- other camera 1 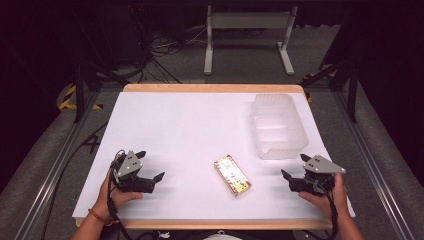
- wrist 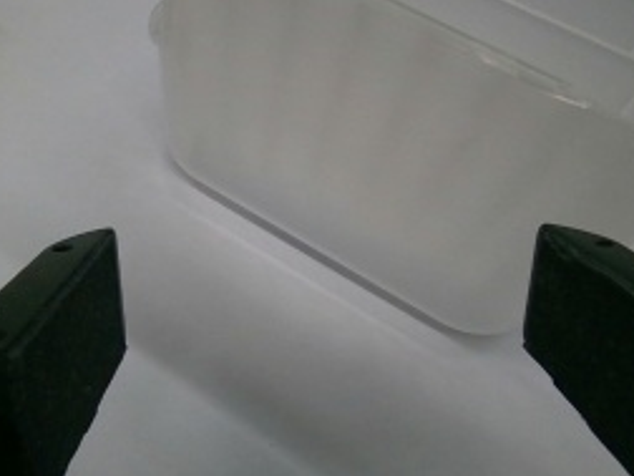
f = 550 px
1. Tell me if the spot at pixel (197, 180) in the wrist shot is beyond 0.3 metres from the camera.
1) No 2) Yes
1) No
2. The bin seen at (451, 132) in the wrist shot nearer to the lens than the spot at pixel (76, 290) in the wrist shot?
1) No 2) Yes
1) No
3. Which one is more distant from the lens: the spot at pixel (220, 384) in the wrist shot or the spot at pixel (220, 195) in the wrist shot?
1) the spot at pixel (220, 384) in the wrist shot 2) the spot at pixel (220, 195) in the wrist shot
2) the spot at pixel (220, 195) in the wrist shot
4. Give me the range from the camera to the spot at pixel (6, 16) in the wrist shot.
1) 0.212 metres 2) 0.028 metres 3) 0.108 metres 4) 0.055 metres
1) 0.212 metres
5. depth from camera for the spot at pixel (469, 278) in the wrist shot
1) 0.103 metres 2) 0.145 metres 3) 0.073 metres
2) 0.145 metres
